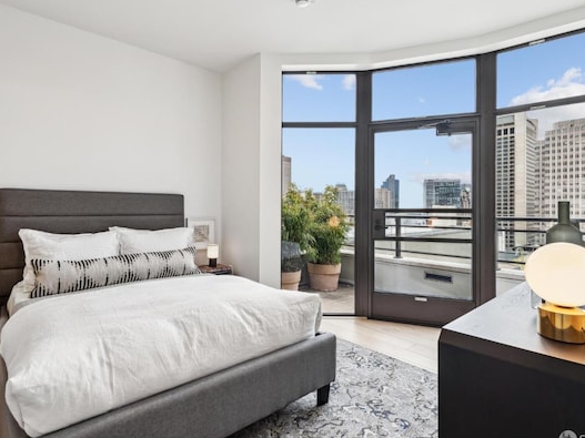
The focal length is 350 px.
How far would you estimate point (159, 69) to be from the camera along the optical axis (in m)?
3.68

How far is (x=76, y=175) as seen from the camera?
10.3ft

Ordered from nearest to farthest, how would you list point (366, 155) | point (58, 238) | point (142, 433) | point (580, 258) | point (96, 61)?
point (580, 258) → point (142, 433) → point (58, 238) → point (96, 61) → point (366, 155)

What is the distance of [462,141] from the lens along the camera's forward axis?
362 centimetres

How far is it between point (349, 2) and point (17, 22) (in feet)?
8.92

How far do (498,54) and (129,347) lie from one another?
3885mm

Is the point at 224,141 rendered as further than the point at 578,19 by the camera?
Yes

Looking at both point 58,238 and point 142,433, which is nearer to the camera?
point 142,433

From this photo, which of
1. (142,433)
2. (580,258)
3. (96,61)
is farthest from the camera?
(96,61)

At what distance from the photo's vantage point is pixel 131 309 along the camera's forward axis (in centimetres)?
179

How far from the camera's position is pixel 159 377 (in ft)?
4.82

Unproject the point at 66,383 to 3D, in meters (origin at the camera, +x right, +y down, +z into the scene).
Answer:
(-0.81, 0.58, 1.24)

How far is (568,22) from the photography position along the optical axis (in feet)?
9.64

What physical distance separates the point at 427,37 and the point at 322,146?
1.45 m

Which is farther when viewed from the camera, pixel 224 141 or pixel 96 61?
pixel 224 141

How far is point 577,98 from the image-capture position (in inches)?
118

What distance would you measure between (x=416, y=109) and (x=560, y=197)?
1.53m

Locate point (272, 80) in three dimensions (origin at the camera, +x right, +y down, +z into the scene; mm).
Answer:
(-217, -1479, 3751)

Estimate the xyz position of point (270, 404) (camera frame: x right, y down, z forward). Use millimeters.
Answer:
(-116, 948, 1826)

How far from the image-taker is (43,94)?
9.68 ft

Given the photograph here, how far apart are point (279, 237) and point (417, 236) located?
1.47 m

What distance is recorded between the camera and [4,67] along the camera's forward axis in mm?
2760

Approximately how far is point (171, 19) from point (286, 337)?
2.80m
